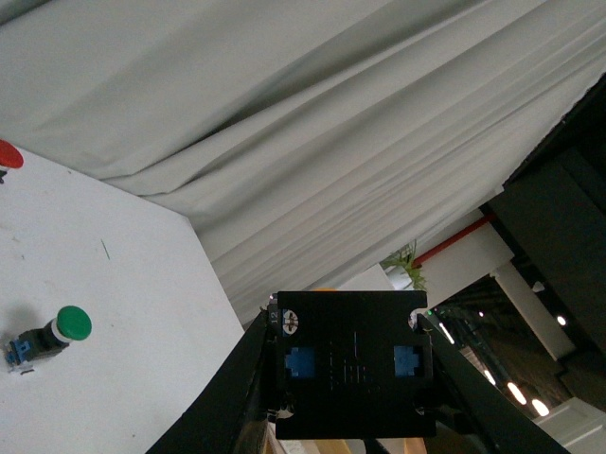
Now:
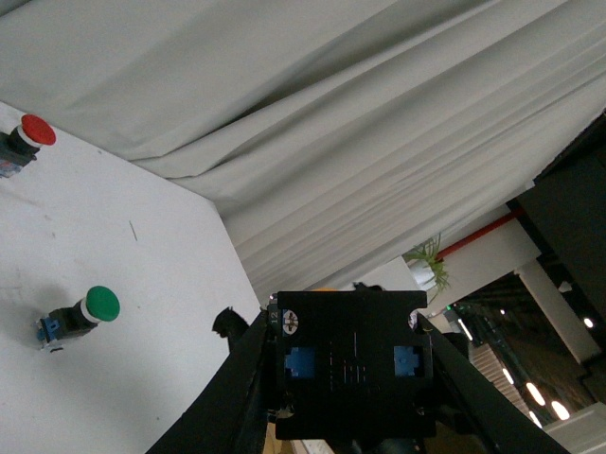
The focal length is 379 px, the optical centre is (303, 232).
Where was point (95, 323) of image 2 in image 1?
[66, 343]
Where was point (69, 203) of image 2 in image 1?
[39, 225]
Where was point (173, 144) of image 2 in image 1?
[145, 162]
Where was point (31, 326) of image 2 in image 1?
[1, 349]
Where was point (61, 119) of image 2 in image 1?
[29, 141]
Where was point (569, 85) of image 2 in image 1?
[526, 95]
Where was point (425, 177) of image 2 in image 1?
[397, 186]
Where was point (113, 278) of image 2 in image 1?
[84, 298]
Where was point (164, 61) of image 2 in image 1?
[131, 83]
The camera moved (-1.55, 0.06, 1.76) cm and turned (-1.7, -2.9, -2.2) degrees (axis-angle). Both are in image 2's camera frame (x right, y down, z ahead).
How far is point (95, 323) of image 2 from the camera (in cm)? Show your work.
In image 1: (66, 343)
Lens distortion: small
Without the rotation = (66, 343) rotated by (1.7, 2.9, 2.2) degrees = (90, 319)
Parallax in x = 90 − 95 = -5 px, too small to triangulate
Depth ≈ 36.5 cm
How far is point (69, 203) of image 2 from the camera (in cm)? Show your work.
In image 1: (39, 225)
Lens distortion: small
Without the rotation = (39, 225) rotated by (1.7, 2.9, 2.2) degrees = (67, 205)
Parallax in x = 67 − 69 = -2 px, too small to triangulate
Depth ≈ 50.4 cm
